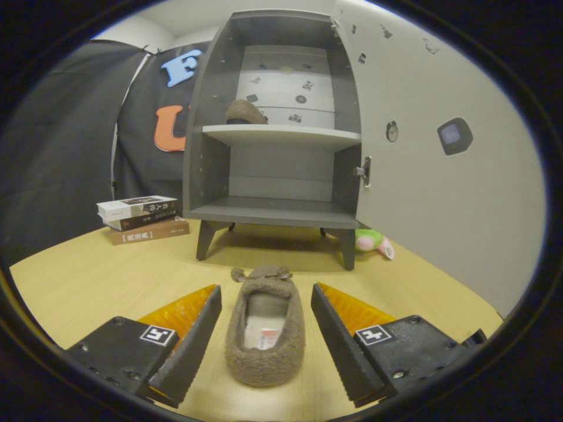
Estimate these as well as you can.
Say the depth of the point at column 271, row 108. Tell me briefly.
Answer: Depth: 564 millimeters.
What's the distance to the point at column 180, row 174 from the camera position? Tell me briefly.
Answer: Around 750 millimeters.
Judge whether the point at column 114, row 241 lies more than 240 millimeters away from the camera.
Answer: yes
